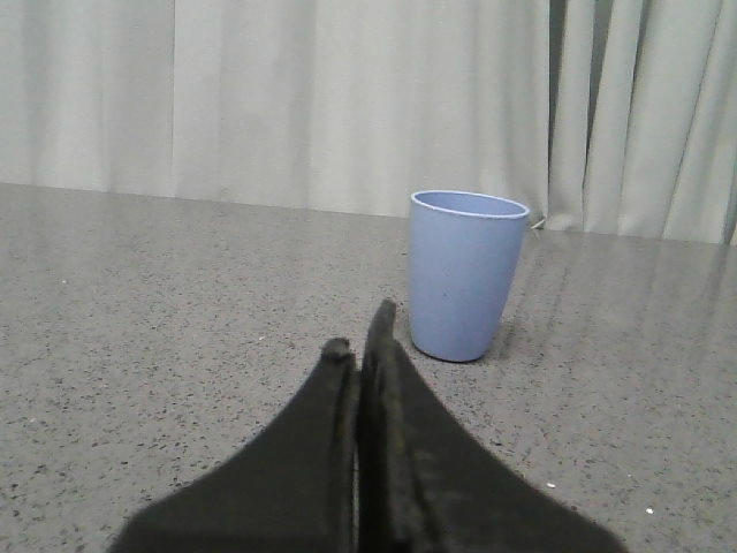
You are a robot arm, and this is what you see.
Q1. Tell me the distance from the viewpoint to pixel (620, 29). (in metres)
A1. Estimated at 0.738 m.

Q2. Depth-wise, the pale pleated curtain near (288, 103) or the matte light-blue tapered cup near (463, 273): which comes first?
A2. The matte light-blue tapered cup is closest.

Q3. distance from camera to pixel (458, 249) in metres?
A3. The camera is 0.349 m from pixel (458, 249).

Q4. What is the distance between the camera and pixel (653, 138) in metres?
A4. Around 0.789 m.

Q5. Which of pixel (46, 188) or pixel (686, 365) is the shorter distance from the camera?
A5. I'd say pixel (686, 365).

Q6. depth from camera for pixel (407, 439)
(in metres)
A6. About 0.079 m from the camera.

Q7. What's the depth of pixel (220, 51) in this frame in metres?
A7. About 0.720 m from the camera.

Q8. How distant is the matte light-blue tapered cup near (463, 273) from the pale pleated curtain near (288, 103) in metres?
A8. Around 0.474 m, point to point.

